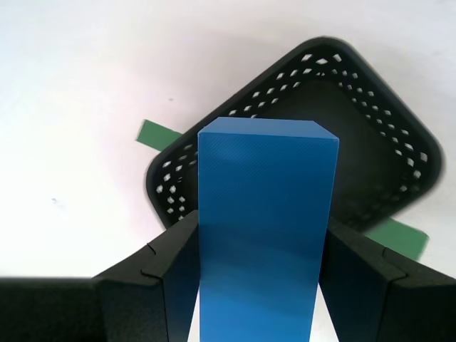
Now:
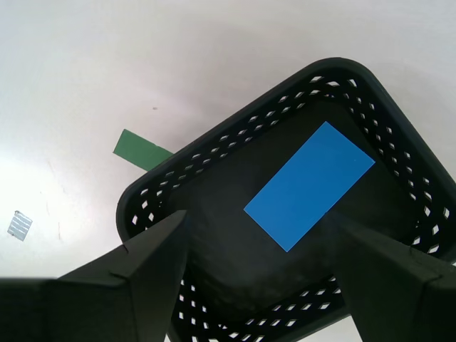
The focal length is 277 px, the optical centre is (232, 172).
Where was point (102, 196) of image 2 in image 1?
[127, 179]
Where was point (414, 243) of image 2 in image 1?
[404, 194]
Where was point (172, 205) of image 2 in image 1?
[189, 181]
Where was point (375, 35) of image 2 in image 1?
[358, 20]
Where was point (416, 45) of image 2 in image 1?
[394, 25]
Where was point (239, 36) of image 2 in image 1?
[240, 31]
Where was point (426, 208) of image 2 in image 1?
[410, 159]
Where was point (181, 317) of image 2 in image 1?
hidden
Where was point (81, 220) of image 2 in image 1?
[110, 202]
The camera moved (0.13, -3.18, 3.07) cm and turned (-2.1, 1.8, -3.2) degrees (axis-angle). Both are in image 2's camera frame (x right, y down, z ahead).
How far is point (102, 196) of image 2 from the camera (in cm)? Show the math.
Match in image 1: (127, 179)
Lens distortion: small
With the camera's turn undone = (127, 179) rotated by (2.1, -1.8, 3.2) degrees = (117, 163)
Shift in y = 163 - 196 = -33 px
Pixels from centre = 163 - 172 = -9 px
Depth = (focal length * move down - pixels from centre * move ahead) / shift = (277 * (-3.18) - (-9) * 3.07) / (-33) = (-880.86 - (-27.63)) / (-33) = -853.23 / (-33) = 25.9 cm
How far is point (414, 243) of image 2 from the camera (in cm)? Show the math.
Match in image 1: (404, 194)
Lens distortion: small
With the camera's turn undone = (404, 194) rotated by (2.1, -1.8, 3.2) degrees = (391, 193)
Shift in y = 193 - 243 = -50 px
Pixels from centre = 193 - 172 = 21 px
Depth = (focal length * move down - pixels from centre * move ahead) / shift = (277 * (-3.18) - 21 * 3.07) / (-50) = (-880.86 - 64.47) / (-50) = -945.33 / (-50) = 18.9 cm
